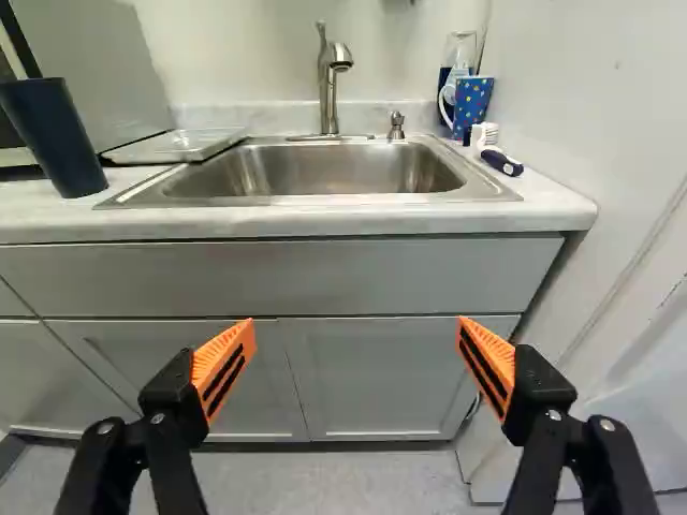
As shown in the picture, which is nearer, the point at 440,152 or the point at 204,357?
the point at 204,357

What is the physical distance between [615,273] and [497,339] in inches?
12.29

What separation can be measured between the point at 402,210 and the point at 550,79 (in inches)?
14.99

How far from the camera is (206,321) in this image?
0.454 metres

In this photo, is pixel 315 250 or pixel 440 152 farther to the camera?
pixel 440 152

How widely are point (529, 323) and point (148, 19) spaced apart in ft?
3.995

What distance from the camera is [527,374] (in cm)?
11.7

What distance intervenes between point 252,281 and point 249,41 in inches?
29.07

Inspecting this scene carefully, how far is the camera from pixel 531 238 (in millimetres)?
372

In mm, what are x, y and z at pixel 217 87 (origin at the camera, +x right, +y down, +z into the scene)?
(-414, -553, 772)

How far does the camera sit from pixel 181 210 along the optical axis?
1.203 ft

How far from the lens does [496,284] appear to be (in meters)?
0.416

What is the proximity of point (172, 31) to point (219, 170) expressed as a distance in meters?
0.471

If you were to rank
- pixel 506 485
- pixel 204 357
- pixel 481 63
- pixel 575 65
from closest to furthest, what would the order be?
pixel 204 357 → pixel 575 65 → pixel 506 485 → pixel 481 63

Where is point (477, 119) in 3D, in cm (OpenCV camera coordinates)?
(31.9, -38.6, 65.8)

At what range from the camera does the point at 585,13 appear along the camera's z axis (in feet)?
1.161

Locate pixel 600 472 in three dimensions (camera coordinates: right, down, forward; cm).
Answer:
(9.3, 7.7, 9.3)

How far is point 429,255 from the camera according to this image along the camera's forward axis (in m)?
0.387

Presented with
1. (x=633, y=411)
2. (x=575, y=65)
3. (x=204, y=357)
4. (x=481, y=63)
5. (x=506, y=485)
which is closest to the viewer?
(x=204, y=357)

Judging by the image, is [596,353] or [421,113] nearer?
[596,353]

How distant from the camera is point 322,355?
1.679 ft

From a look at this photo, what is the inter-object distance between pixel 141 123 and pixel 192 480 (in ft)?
2.877

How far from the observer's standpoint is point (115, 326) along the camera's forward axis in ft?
1.516
